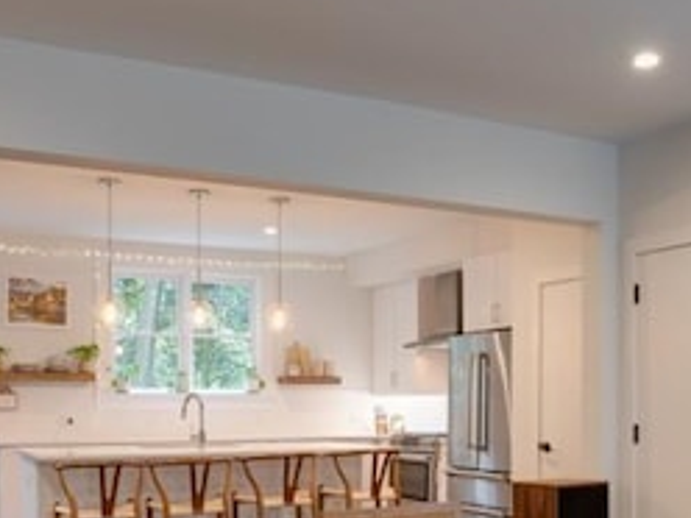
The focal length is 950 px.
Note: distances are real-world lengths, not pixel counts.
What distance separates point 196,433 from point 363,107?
507cm

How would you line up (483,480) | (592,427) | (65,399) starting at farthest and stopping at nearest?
(65,399) > (483,480) > (592,427)

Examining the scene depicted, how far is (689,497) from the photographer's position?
16.6 ft

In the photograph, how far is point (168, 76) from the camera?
4402 mm

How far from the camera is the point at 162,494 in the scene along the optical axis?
19.6ft

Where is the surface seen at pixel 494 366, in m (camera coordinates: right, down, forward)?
(1.08, 0.79, 6.85)

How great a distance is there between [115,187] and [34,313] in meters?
2.50

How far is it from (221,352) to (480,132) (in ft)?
16.1

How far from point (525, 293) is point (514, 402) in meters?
0.77

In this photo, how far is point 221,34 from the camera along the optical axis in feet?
13.2

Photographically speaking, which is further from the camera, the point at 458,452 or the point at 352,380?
the point at 352,380

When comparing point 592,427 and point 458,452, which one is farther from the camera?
point 458,452

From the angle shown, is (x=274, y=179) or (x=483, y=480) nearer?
(x=274, y=179)

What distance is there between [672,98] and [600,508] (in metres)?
2.31

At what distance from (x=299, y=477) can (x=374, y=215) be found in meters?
2.20

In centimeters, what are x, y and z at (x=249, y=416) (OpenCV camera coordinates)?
(-95, 157, 937)

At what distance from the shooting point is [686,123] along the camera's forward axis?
528 centimetres

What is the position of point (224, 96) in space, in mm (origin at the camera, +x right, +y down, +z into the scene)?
(-557, -744, 4516)

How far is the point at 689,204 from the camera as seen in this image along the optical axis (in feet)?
17.2

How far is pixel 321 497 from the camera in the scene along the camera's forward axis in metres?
6.62

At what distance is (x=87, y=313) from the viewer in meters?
8.94

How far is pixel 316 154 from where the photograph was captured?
186 inches

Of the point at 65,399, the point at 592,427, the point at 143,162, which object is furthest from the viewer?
the point at 65,399
